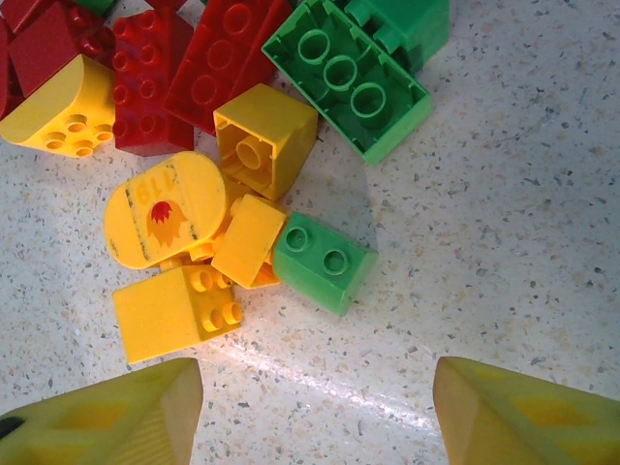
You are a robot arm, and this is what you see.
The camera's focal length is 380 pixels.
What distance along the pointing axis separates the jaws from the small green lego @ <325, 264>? Approximately 4.6 centimeters.
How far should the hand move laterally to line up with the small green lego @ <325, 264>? Right 0.3 centimeters.
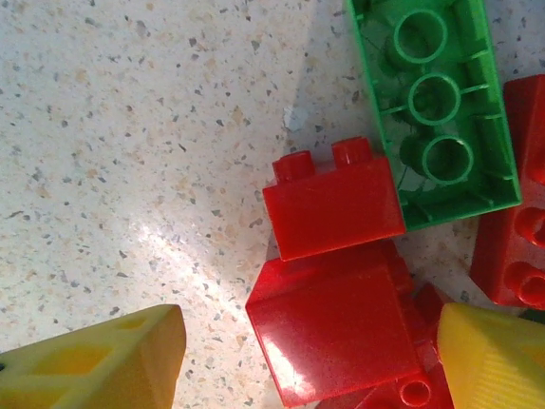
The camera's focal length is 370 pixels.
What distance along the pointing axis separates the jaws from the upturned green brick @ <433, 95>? Approximately 3.5 centimeters.
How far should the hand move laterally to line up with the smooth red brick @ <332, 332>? Right 0.6 centimeters.
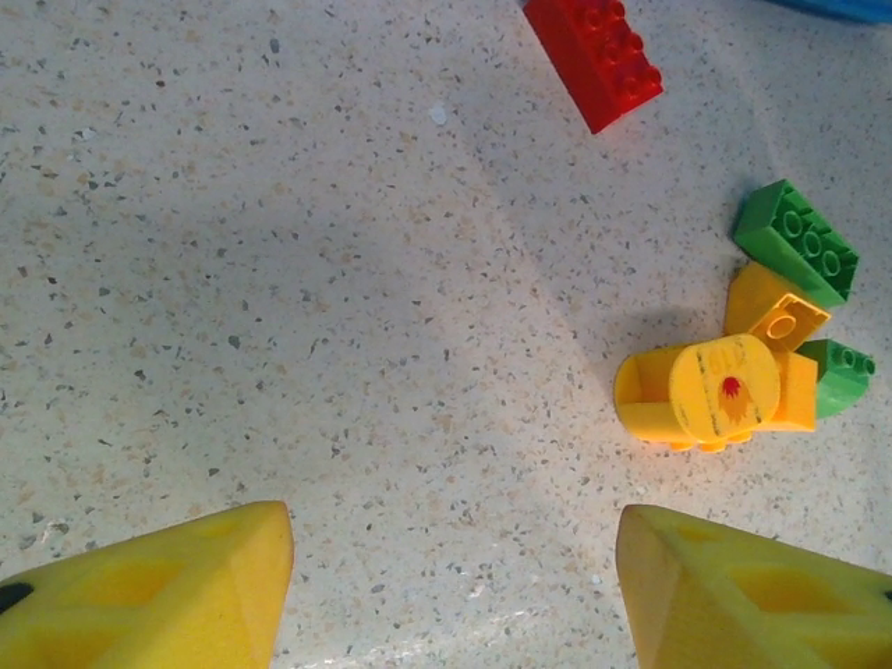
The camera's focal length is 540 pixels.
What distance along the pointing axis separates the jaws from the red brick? Approximately 18.8 centimeters.
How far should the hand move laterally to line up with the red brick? Right 5.8 centimeters.
